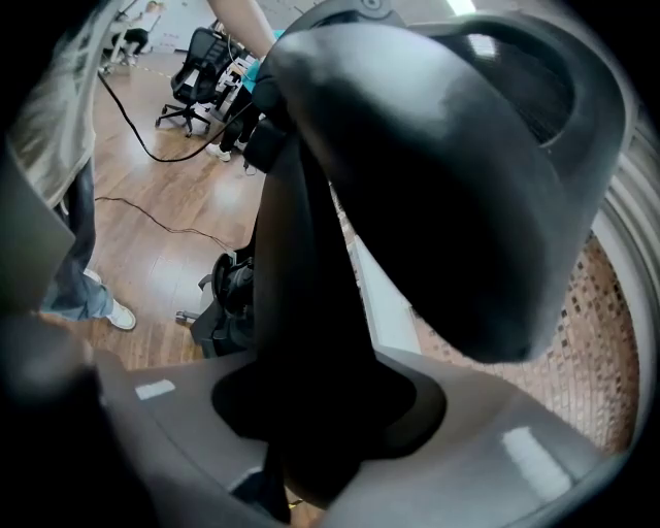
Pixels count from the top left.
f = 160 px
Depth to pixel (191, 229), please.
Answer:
about 860 mm
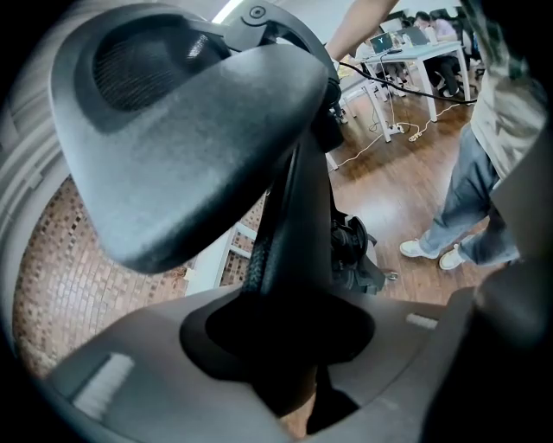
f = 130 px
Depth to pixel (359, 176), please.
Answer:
about 1240 mm
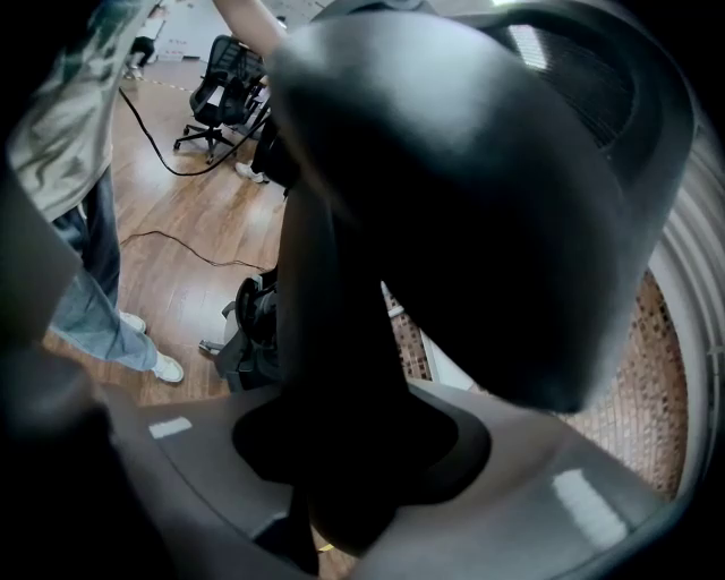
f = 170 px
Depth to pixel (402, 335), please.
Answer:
about 1612 mm
